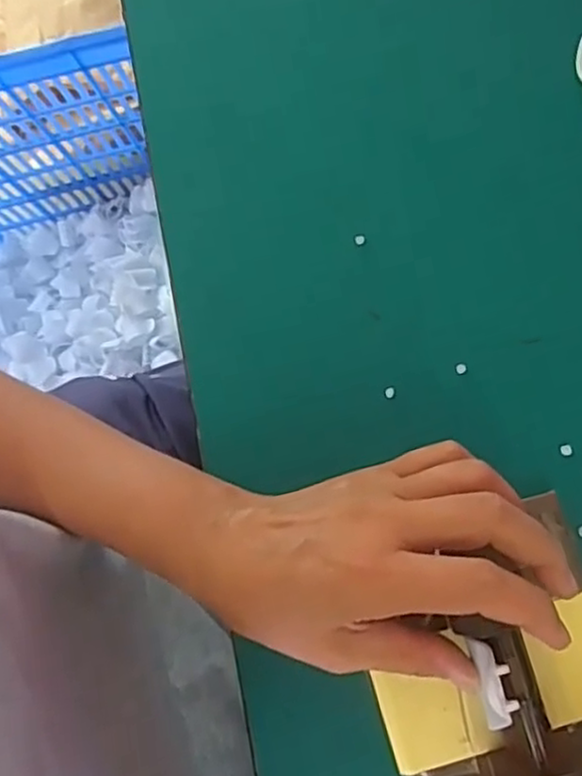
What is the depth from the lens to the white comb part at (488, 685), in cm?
26.8
